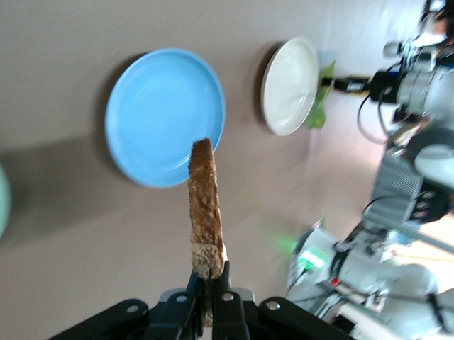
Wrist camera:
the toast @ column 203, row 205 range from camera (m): 0.128
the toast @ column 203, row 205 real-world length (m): 0.075
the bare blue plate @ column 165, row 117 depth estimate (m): 0.415
